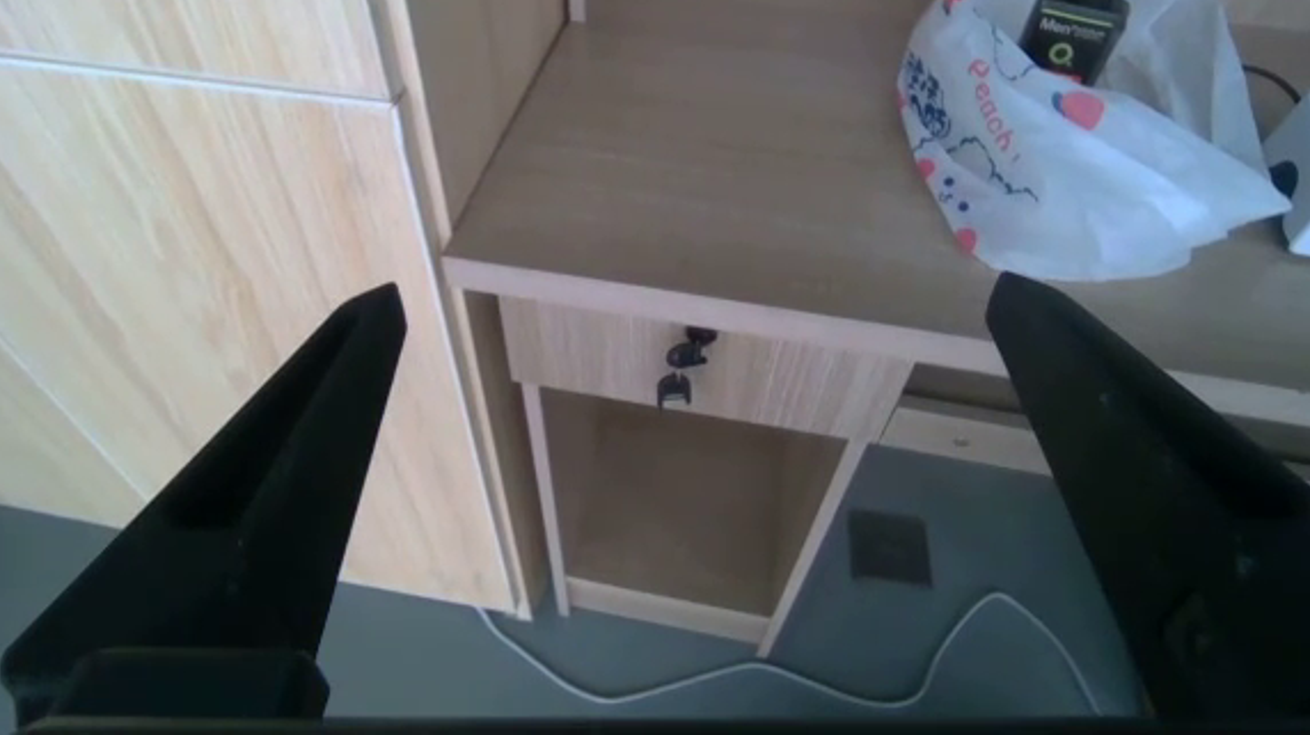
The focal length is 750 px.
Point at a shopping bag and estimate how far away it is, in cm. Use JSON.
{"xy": [1082, 163], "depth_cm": 43.3}
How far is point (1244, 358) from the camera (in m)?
0.438
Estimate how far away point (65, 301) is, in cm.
58.0
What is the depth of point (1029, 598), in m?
1.008
